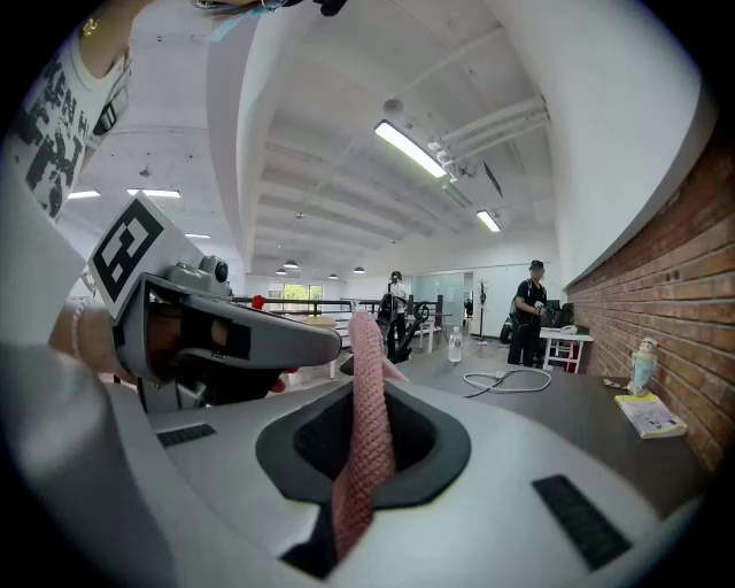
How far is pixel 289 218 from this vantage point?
4.412 m

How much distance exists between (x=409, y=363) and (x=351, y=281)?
186.91 inches

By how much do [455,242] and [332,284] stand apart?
4354 millimetres

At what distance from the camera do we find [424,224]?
5.319m

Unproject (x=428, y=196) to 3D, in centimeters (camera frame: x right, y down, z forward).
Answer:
(137.2, -219.1, 359.6)

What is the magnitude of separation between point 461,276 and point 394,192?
3.529m

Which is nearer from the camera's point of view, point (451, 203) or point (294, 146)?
point (294, 146)

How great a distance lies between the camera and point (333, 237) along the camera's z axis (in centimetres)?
525.4

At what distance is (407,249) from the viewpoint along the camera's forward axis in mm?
5653

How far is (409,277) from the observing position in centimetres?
561.5

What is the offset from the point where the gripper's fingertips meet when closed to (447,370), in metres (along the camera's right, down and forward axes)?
(0.409, 0.357, 0.697)

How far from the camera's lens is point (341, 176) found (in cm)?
282.3

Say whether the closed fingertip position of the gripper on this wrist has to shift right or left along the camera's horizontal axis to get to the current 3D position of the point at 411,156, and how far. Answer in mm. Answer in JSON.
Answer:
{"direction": "right", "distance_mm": 542}

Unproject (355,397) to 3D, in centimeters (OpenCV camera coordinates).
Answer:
(-0.7, 5.5, 8.1)

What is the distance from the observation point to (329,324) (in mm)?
2185

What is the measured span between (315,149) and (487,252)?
204.14 inches

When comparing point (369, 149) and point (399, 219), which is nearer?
point (369, 149)

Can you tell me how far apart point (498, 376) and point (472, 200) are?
126.51 inches

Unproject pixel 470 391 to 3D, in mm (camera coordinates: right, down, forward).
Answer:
(401, 399, 575)

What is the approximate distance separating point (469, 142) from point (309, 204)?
12.346 ft

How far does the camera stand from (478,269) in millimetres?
4922

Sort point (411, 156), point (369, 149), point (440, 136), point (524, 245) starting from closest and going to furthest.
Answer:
point (440, 136), point (411, 156), point (369, 149), point (524, 245)

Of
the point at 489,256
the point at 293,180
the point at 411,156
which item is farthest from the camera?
the point at 489,256

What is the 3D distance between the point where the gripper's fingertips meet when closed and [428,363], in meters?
0.941

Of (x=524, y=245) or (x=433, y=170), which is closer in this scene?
(x=433, y=170)

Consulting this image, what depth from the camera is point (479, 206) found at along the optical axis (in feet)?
9.449

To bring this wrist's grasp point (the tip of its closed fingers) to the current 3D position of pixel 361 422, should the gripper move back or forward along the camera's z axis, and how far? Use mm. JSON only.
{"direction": "back", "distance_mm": 35}
